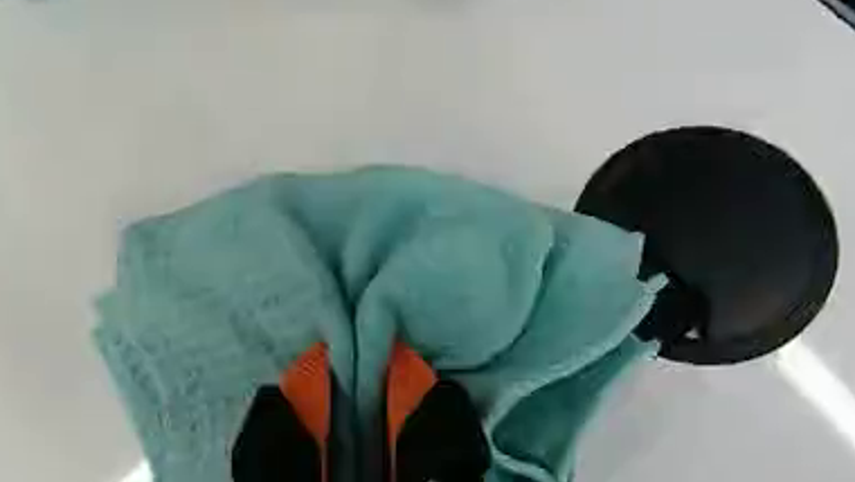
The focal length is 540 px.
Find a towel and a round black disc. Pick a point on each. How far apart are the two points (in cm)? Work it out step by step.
Towel: at (480, 264), depth: about 15.8 cm
Round black disc: at (716, 246), depth: about 19.5 cm
Gap across the image: about 9.6 cm
Depth gap = 19.5 - 15.8 = 3.7 cm
Distance = sqrt(gap across the image^2 + depth gap^2) = sqrt(9.6^2 + 3.7^2) = 10.3 cm
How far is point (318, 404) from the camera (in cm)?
13.2
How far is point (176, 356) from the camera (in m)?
0.202
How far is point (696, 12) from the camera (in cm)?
20.7
